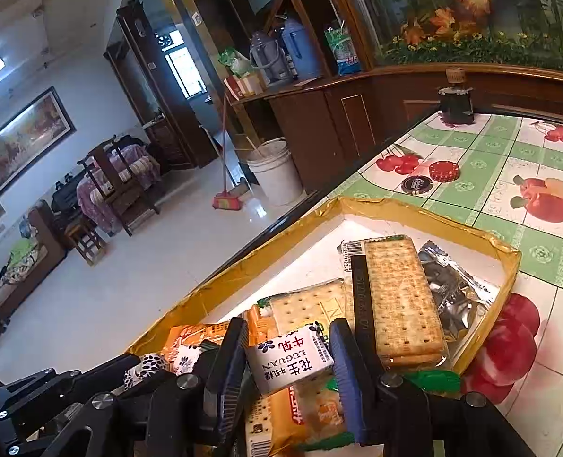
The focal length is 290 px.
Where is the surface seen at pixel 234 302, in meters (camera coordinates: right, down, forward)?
(-0.042, 0.066, 0.253)

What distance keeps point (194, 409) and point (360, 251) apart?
5.06 inches

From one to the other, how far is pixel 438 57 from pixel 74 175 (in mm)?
4998

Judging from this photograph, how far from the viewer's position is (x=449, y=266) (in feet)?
0.554

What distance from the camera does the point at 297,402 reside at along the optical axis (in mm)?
120

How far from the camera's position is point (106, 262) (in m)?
2.523

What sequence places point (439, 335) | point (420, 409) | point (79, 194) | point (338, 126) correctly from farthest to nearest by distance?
1. point (79, 194)
2. point (338, 126)
3. point (439, 335)
4. point (420, 409)

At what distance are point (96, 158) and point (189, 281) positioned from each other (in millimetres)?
1779

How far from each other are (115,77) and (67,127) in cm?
113.7

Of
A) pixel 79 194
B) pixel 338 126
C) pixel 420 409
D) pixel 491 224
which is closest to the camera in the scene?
pixel 420 409

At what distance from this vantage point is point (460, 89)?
376 millimetres

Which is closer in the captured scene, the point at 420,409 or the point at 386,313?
the point at 420,409

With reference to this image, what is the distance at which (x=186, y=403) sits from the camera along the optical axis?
2.60 inches

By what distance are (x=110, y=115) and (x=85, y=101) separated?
0.538 m

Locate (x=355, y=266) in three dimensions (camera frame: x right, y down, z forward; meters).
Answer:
(0.041, 0.021, 0.156)

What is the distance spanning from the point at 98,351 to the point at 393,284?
199.3 centimetres

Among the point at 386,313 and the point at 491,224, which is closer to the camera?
the point at 386,313

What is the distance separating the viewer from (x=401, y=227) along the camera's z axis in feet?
0.752

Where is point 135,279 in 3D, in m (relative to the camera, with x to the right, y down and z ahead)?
(-1.126, 0.375, 2.019)

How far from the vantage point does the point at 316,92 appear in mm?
1282

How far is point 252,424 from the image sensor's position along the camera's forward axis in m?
0.142

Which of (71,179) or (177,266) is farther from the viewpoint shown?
(71,179)

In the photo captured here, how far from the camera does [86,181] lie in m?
2.715
